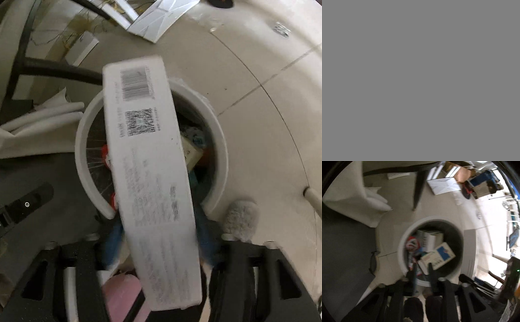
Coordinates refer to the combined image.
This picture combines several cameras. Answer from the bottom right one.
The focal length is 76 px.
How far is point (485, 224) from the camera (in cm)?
54.2
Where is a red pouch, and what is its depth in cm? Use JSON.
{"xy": [411, 244], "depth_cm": 28.6}
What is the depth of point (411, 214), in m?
0.437
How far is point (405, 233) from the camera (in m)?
0.205
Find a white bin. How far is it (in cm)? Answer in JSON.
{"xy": [401, 250], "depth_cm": 21.3}
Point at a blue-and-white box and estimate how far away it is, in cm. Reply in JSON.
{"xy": [437, 256], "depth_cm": 28.5}
